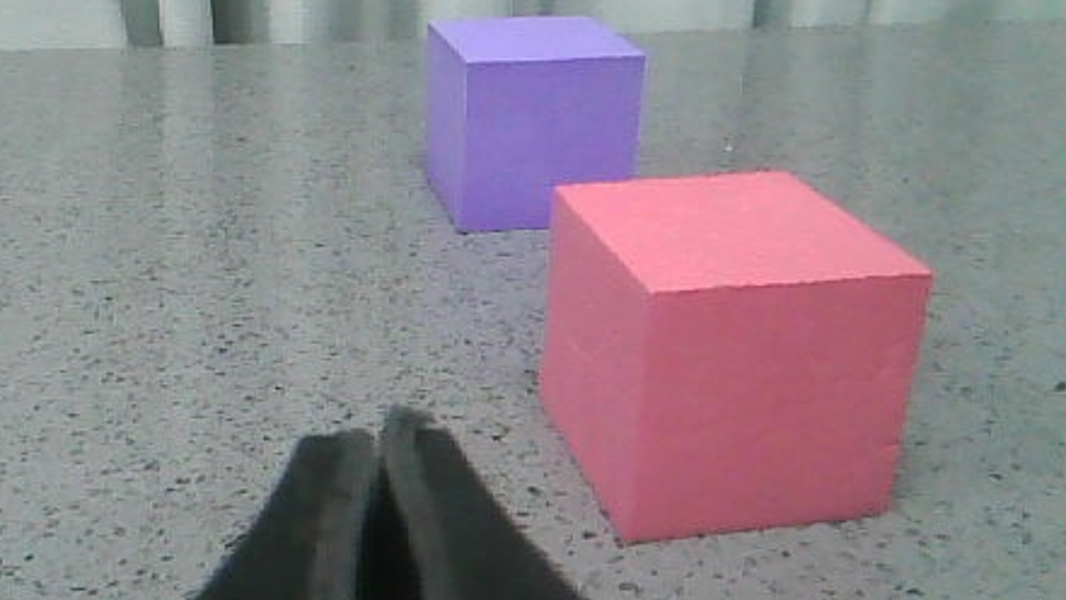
The distance between the camera and the pink-red cube near 733,322 comes out to 23.3 centimeters.
The purple cube near 533,95 is at a depth of 38.7 centimeters.
Measured across, the pink-red cube near 733,322 comes to 8.6 centimeters.
